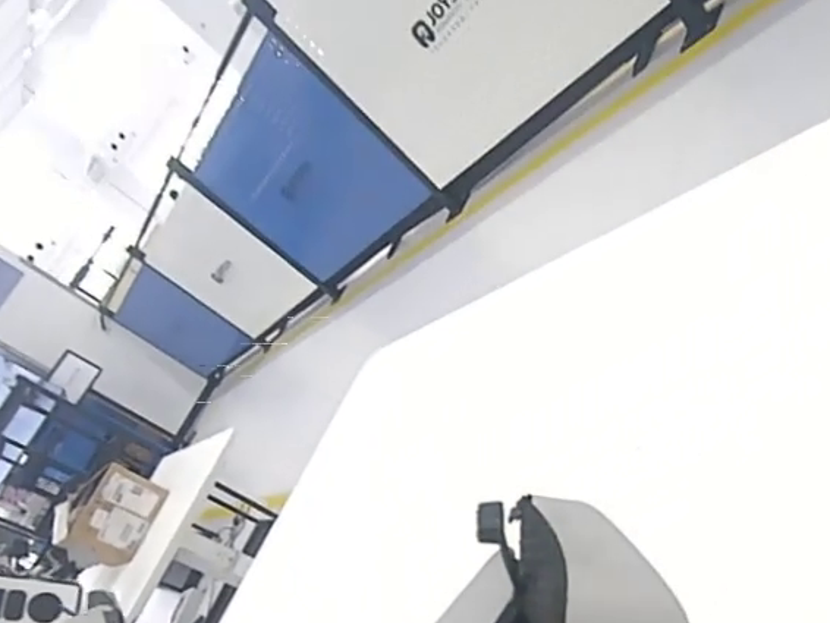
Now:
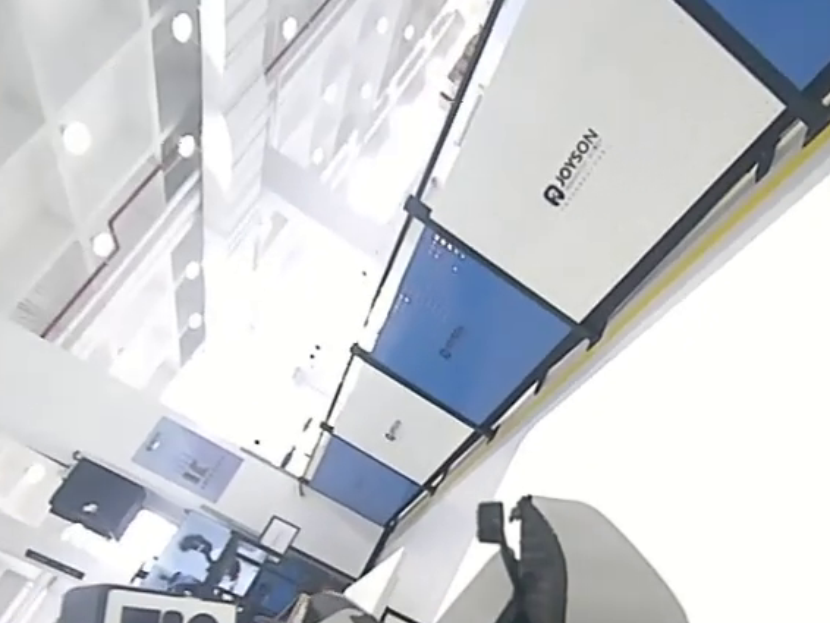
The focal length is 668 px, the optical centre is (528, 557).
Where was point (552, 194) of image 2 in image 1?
[420, 31]
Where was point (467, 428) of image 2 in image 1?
[309, 283]
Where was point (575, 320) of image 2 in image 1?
[436, 185]
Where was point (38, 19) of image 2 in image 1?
out of view
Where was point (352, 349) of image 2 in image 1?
[170, 163]
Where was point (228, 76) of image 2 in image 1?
out of view
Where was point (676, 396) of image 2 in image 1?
[503, 391]
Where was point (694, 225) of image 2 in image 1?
[565, 106]
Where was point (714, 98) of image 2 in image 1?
out of view
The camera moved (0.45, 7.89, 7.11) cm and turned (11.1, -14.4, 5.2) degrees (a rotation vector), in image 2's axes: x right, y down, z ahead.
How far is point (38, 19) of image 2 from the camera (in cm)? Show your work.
Same point in image 1: out of view, so can't triangulate
Depth by eye: about 438.9 cm
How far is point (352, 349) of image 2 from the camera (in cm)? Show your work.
Same point in image 1: (170, 163)
Lens distortion: too large to triangulate
Depth by eye: about 413.0 cm
